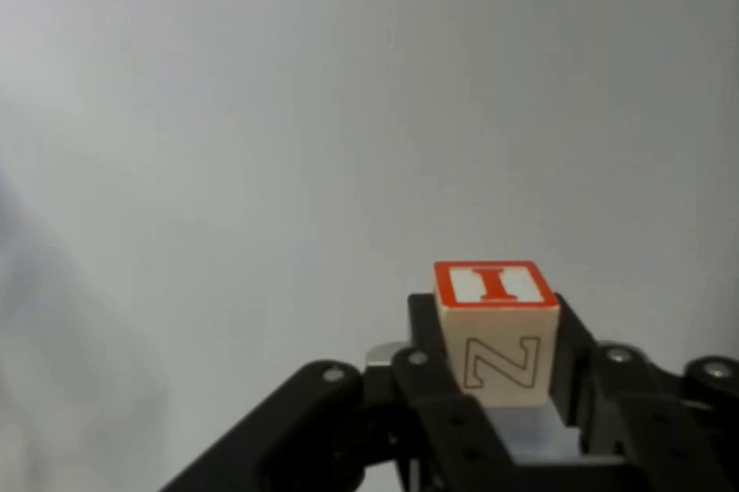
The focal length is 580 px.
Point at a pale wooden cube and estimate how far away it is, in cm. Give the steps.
Location: (507, 360)
Edges: (496, 261), (496, 407)
Size in the image = 407 - 261 = 146 px
Real size ≈ 4.1 cm
Distance = focal length × real size / size in the image = 580 × 4.1 / 146 = 16.3 cm
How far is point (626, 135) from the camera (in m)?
0.183
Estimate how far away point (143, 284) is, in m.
0.214
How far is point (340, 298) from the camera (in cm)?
21.5
